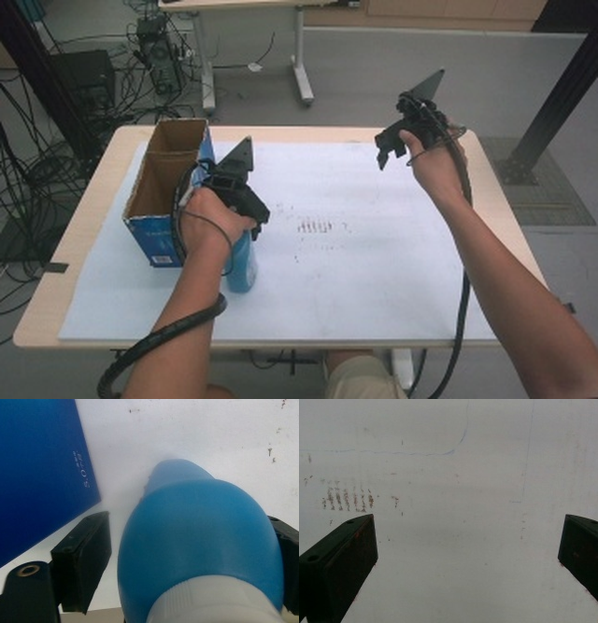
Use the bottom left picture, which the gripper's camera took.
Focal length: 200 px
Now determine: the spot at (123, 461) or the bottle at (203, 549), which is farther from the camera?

spot at (123, 461)

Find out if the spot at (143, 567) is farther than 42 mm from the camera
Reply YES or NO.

YES

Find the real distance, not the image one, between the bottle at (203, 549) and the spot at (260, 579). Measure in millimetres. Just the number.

18

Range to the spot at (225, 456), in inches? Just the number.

8.0

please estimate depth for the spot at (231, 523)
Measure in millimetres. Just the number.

54

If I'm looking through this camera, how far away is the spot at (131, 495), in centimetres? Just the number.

21.9

